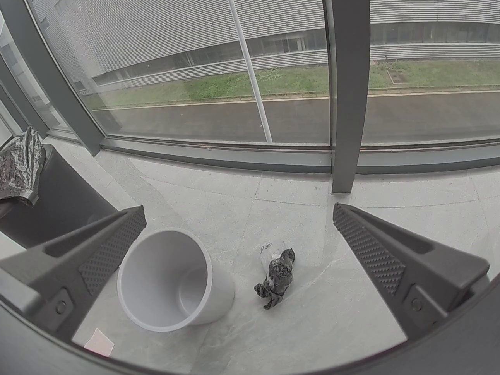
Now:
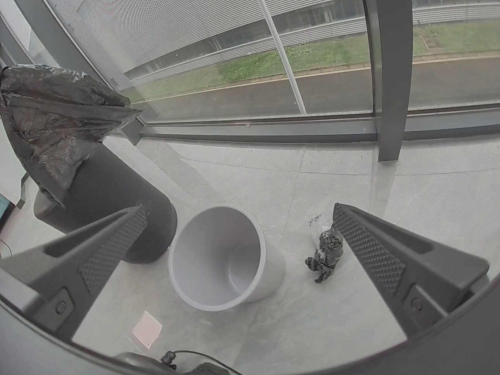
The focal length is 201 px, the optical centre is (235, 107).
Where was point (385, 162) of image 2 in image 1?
[338, 194]
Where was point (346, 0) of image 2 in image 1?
[319, 32]
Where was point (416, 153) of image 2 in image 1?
[369, 186]
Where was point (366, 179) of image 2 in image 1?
[322, 209]
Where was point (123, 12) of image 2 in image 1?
[100, 15]
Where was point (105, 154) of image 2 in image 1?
[60, 163]
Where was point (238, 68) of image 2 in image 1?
[207, 88]
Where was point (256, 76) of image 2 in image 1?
[225, 95]
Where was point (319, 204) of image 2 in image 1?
[270, 233]
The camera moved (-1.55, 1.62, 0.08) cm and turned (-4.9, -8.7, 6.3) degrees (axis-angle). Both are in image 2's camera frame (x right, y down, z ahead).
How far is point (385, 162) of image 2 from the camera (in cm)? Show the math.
Same point in image 1: (338, 194)
Lens distortion: too large to triangulate
Depth ≈ 52.8 cm
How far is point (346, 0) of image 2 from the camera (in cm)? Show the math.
Same point in image 1: (319, 32)
Lens distortion: too large to triangulate
Depth ≈ 43.4 cm
